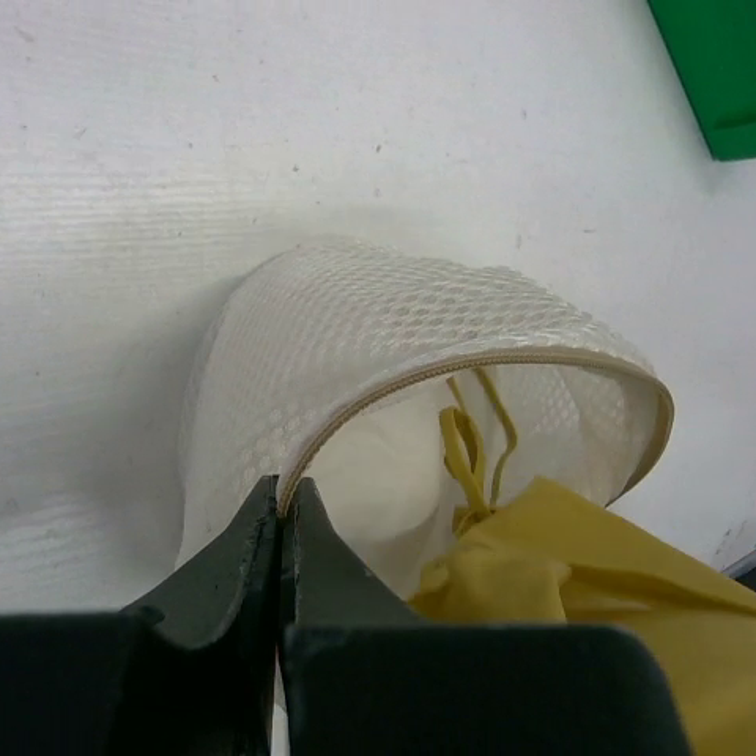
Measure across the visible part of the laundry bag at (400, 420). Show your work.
Actual size ≈ 16.5 cm
Edges: (187, 390), (657, 457)
Size in the image = √((657 - 187)² + (457 - 390)²) = 475 px
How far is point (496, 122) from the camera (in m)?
0.306
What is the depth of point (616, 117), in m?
0.361
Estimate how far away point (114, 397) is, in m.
0.213
